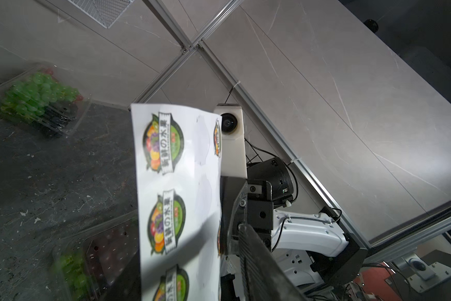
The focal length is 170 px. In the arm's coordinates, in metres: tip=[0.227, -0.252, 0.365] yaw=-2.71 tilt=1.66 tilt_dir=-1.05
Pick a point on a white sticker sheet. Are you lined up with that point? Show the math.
White sticker sheet: pixel (177, 133)
Spot straight below the gripper: (202, 237)
Offset right in the image ≈ -0.049 m
Offset up in the image ≈ -0.006 m (measured parallel to the ground, though from here the point appears above the landing spot)
Image right, in the arm's axes = (cos(yaw), sin(yaw)) = (cos(-2.71), sin(-2.71)) = (-0.908, -0.418)
Image up, in the arm's axes = (-sin(yaw), cos(yaw)) = (0.418, -0.908)
Move = offset right × image right + offset up × image up = -0.049 × (-0.908, -0.418) + (-0.006) × (0.418, -0.908) = (0.042, 0.026) m
Target = tip + move = (0.227, -0.252) + (0.042, 0.026) = (0.269, -0.226) m
Length of the move = √(0.042² + 0.026²) = 0.049 m
Lined up (within 0.02 m)? 0.049 ≥ 0.02, so no
